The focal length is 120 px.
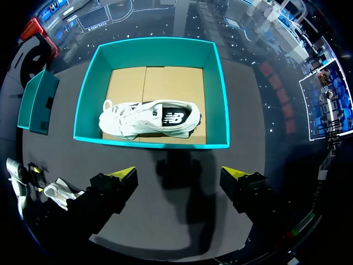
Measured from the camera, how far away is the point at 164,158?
0.350m

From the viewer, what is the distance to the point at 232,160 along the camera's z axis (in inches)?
14.50

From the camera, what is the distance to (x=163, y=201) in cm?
32.7

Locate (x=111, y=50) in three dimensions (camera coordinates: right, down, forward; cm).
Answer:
(-21.8, -25.0, 27.6)

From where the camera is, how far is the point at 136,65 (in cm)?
36.6

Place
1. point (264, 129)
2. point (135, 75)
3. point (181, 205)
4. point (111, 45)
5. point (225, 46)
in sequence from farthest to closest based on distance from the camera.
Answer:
point (225, 46) > point (264, 129) > point (135, 75) > point (181, 205) > point (111, 45)

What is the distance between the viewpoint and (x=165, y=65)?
384 millimetres

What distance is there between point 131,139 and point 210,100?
269 millimetres

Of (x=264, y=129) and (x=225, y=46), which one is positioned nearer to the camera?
(x=264, y=129)

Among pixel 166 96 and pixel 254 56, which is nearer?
pixel 166 96

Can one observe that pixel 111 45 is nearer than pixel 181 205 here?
Yes

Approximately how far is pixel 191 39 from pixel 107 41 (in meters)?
0.483

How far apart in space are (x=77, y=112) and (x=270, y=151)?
69.9 centimetres

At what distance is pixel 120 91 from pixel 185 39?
274 millimetres

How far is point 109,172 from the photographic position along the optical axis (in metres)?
0.326

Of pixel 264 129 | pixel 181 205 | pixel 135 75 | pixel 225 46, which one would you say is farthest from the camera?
pixel 225 46

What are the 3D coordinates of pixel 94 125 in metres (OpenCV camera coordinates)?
(-0.259, -0.006, 0.295)

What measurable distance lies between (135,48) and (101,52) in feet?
0.386

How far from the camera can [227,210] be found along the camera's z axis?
0.336 meters

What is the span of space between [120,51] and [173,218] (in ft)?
1.927

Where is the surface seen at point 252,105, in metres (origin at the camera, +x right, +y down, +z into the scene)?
(0.312, -0.091, 0.412)

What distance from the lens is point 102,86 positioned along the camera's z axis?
317mm

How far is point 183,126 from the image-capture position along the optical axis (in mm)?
260
